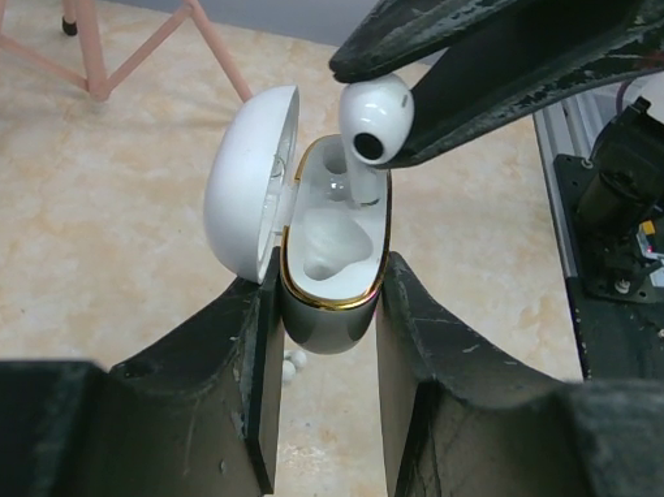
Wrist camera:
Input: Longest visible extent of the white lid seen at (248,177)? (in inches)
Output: It's 1.6 inches long.
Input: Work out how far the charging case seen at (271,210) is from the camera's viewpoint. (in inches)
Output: About 4.7 inches.
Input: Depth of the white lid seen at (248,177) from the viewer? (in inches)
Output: 4.4 inches, roughly.
